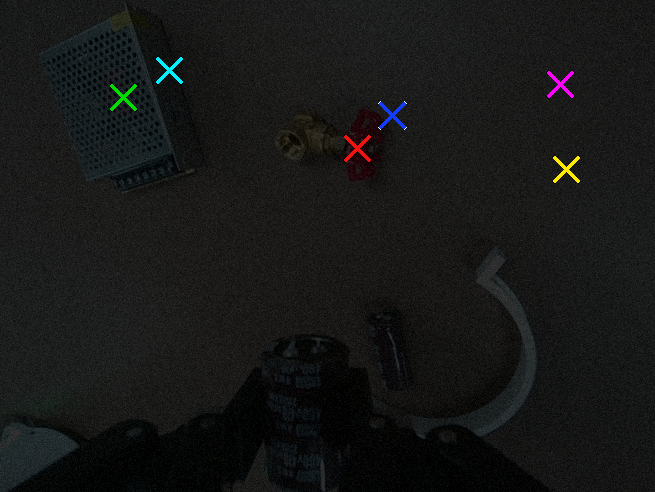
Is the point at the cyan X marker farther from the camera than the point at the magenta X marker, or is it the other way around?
point at the cyan X marker
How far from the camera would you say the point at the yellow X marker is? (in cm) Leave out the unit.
28.1
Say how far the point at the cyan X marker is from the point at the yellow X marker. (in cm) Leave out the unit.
31.9
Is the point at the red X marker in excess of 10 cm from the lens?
yes
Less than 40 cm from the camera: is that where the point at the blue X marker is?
yes
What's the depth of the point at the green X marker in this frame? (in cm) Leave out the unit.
32.8
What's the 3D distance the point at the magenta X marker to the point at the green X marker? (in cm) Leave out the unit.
32.6
